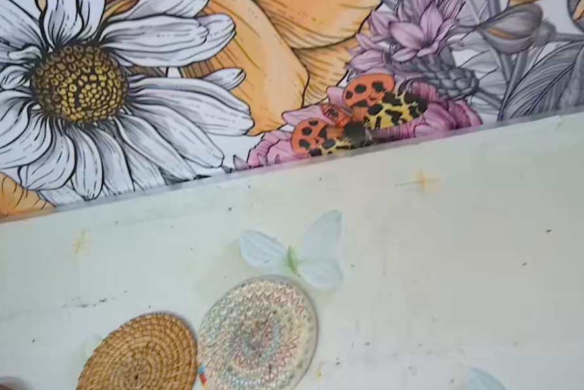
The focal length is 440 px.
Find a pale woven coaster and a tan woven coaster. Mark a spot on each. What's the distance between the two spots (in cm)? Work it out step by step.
Pale woven coaster: at (260, 323), depth ~ 38.0 cm
Tan woven coaster: at (137, 378), depth ~ 37.3 cm
Offset in the image plane ~ 11.0 cm
Depth offset = 38.0 - 37.3 = 0.7 cm
Straight-line distance = sqrt(offset in the image plane**2 + depth offset**2) = sqrt(11.0**2 + 0.7**2) = 11.0 cm
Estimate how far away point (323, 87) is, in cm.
46.6
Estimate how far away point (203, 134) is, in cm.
50.3
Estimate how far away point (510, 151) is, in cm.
43.7
